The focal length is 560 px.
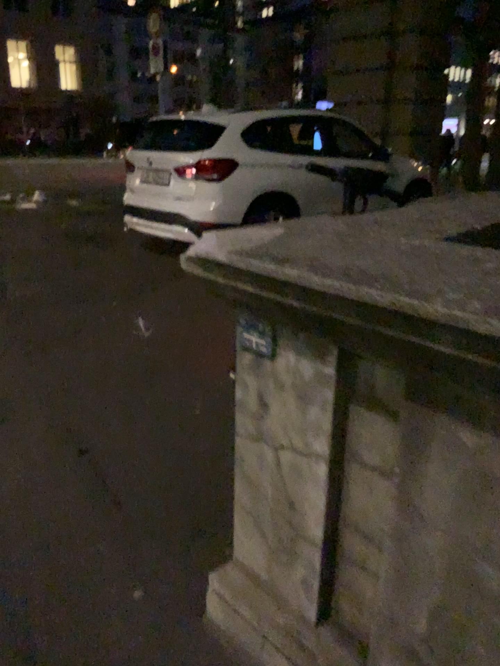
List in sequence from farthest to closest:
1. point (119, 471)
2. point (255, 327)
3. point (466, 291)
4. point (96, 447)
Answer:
point (96, 447) > point (119, 471) > point (255, 327) > point (466, 291)

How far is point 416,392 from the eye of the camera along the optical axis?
94cm

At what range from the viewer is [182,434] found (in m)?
2.54

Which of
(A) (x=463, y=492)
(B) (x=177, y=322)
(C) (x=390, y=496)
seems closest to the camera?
(A) (x=463, y=492)

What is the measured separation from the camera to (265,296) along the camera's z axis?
1.07m

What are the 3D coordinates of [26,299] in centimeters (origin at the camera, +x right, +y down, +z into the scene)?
(-183, -22, 457)

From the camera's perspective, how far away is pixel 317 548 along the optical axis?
123cm

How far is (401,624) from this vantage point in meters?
1.08

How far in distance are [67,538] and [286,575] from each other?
90 cm

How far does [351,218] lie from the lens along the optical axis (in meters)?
1.31

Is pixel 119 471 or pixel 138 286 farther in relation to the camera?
pixel 138 286

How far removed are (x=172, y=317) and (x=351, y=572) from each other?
3.12 metres

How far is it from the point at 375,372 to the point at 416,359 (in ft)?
0.54

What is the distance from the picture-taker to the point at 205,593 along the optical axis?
1579mm

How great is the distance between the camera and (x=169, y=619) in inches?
61.6

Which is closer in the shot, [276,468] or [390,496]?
[390,496]

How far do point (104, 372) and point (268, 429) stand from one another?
2.13 metres

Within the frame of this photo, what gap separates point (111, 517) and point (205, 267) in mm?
1198

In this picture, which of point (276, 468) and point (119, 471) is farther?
point (119, 471)

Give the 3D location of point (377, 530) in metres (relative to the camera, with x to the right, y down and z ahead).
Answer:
(0.26, 0.42, 1.13)

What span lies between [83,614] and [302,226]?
1241 millimetres

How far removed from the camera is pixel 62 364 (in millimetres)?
3320

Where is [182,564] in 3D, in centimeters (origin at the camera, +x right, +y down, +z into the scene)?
(-21, 75, 176)
